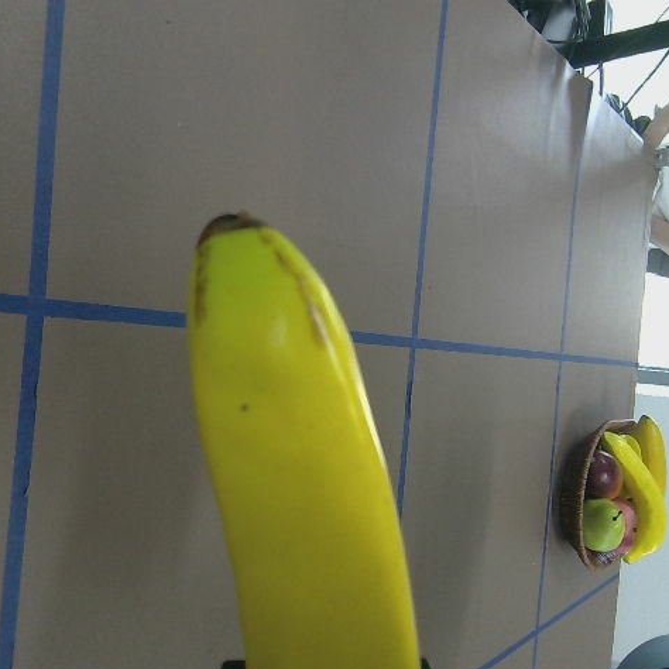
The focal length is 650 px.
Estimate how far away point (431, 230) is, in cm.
65.5
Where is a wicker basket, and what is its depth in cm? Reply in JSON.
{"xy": [576, 466], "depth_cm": 97.6}
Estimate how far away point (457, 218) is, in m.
0.693
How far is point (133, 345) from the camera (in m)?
0.409
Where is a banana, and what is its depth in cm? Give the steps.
Pixel: (299, 476)
Edges: (208, 468), (376, 435)
Size in the image = √((376 - 208)² + (468 - 435)²) = 171 px
Real size ≈ 3.3 cm
Depth = focal length · real size / size in the image = 650 · 3.3 / 171 = 12.5 cm
